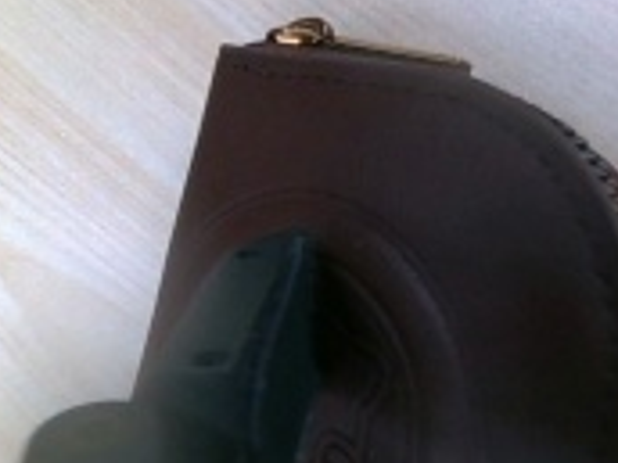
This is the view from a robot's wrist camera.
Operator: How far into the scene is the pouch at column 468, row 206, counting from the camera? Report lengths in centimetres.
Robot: 8.7 centimetres or so.
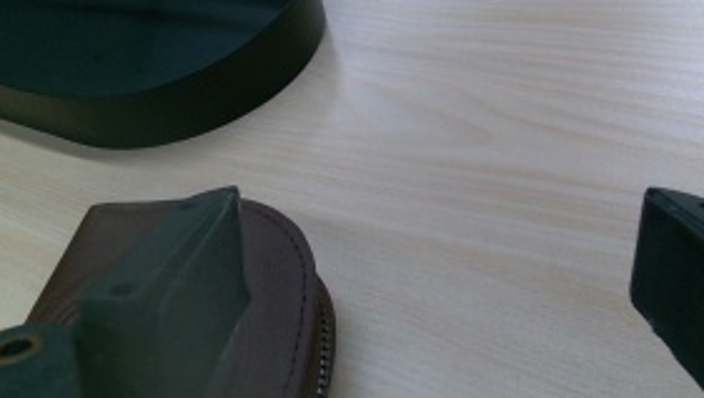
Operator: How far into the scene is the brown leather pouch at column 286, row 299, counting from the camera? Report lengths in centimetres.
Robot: 14.5 centimetres or so.
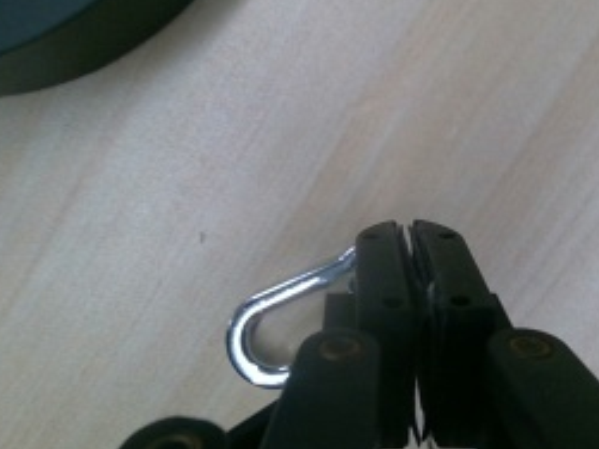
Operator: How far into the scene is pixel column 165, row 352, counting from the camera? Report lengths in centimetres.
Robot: 13.2 centimetres or so.
